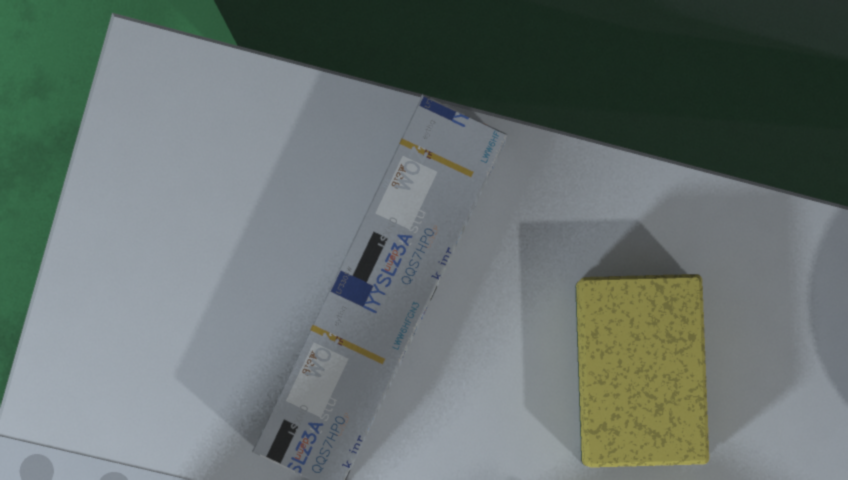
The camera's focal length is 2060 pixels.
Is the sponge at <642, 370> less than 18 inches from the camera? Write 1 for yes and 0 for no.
0
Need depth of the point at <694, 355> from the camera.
Estimated at 39.5 inches.
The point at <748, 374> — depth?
40.7 inches, roughly.
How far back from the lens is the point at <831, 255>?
Approximately 40.9 inches.
